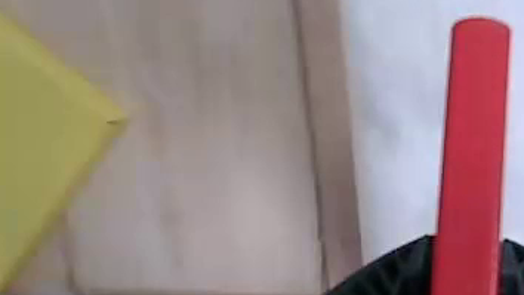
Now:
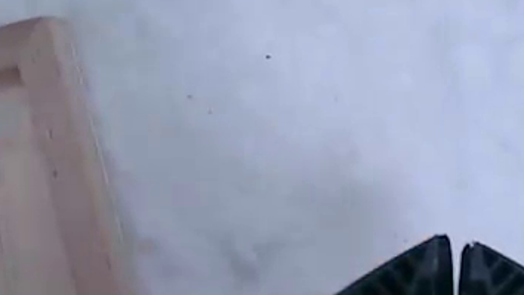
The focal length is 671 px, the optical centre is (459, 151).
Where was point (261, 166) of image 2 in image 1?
hidden
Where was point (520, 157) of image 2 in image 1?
out of view
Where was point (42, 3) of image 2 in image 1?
out of view
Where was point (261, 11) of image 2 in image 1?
out of view
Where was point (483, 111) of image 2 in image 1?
out of view
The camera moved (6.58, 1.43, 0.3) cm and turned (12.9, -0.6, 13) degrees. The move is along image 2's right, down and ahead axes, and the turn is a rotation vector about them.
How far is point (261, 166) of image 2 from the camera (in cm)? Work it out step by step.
Same point in image 1: hidden, so can't triangulate
Depth ≈ 17.7 cm
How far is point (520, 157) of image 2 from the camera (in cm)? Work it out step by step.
Same point in image 1: out of view, so can't triangulate
Depth ≈ 17.4 cm
